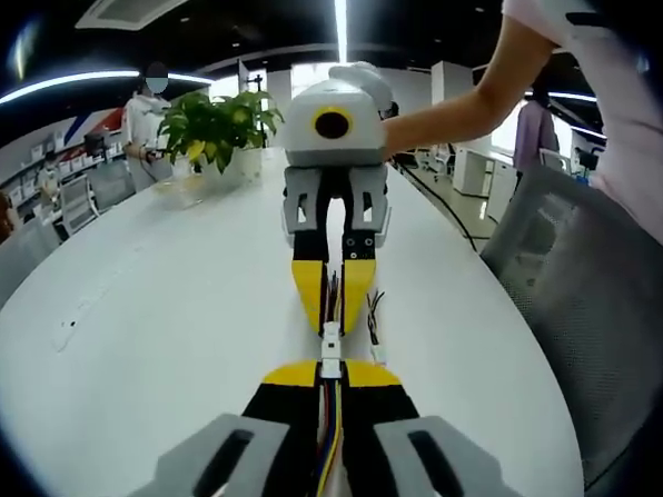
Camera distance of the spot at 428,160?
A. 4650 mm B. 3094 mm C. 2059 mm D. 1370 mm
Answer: A. 4650 mm
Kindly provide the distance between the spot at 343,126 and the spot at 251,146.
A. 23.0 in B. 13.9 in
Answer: A. 23.0 in
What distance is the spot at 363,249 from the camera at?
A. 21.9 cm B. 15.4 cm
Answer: B. 15.4 cm
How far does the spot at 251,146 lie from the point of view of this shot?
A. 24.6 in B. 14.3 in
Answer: A. 24.6 in
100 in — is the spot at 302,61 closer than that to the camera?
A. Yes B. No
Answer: B. No
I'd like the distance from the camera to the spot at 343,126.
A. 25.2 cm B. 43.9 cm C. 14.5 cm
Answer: C. 14.5 cm
